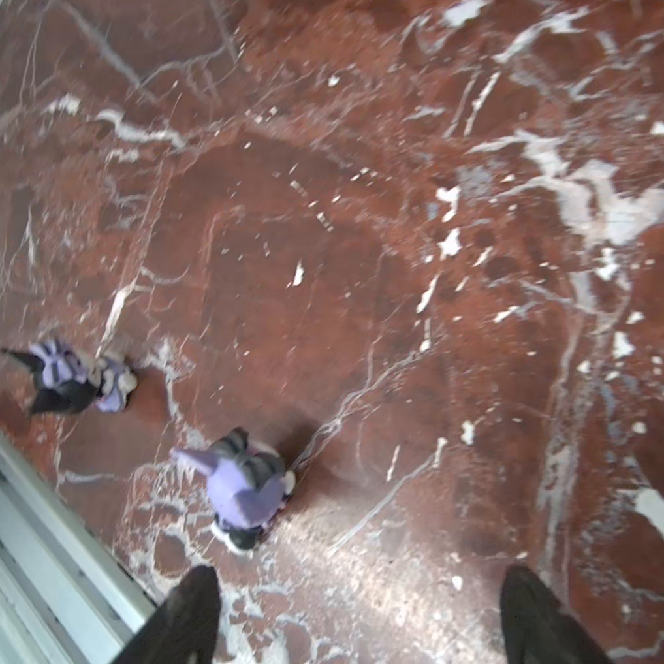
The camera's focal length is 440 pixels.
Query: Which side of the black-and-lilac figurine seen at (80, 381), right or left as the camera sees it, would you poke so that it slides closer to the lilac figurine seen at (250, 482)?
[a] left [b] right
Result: [a]
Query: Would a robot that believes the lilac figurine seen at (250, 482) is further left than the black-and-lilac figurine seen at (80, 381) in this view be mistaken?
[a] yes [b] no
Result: [a]
